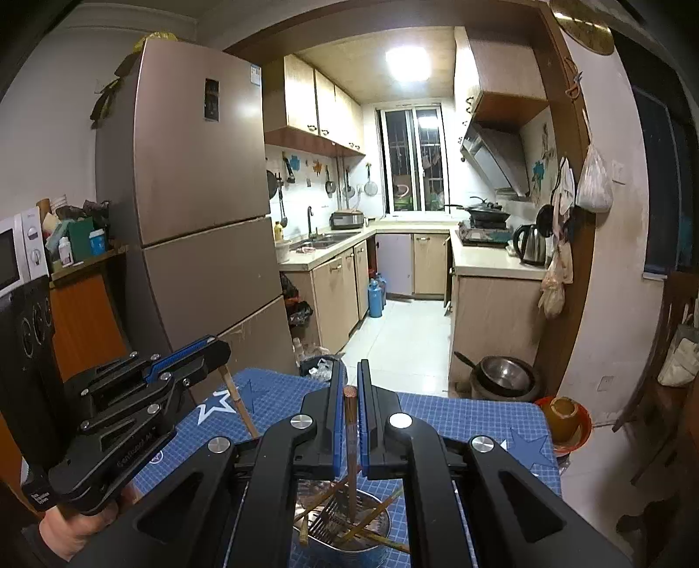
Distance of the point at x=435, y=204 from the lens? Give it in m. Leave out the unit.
2.996
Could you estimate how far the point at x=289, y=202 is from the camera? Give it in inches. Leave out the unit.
86.8
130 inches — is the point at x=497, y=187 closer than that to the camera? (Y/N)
Y
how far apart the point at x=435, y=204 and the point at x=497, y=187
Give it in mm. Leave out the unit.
1113
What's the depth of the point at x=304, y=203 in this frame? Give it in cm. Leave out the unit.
242.7
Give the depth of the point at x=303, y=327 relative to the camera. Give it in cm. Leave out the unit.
167.0
